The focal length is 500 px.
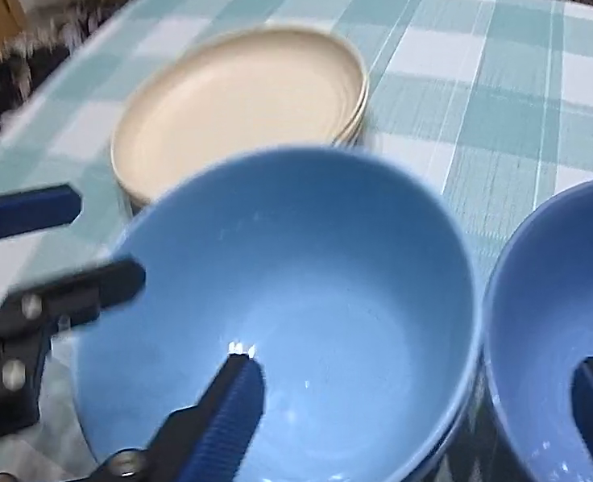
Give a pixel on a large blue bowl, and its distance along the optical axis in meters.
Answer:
(299, 325), 0.257 meters

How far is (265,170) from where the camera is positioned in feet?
0.781

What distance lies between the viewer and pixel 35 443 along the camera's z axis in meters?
0.273

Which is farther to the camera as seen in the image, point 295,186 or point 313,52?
point 313,52

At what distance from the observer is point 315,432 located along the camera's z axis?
226 millimetres

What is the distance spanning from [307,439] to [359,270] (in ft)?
0.288

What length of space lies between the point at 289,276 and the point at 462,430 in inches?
4.74

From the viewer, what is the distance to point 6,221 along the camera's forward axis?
19.2cm

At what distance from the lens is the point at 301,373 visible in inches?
9.63

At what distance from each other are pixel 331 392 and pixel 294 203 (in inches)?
3.72

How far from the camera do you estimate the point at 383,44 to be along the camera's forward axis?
426 millimetres

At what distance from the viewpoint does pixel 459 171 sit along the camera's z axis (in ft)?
1.057

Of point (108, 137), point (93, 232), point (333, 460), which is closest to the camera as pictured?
point (333, 460)

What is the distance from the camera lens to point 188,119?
38.9cm

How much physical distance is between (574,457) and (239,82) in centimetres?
36.1

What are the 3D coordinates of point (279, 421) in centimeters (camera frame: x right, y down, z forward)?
(-1.1, 8.8, 23.4)

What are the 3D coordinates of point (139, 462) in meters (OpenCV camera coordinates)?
(-0.030, 0.038, 0.079)

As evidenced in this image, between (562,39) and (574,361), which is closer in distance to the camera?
(574,361)
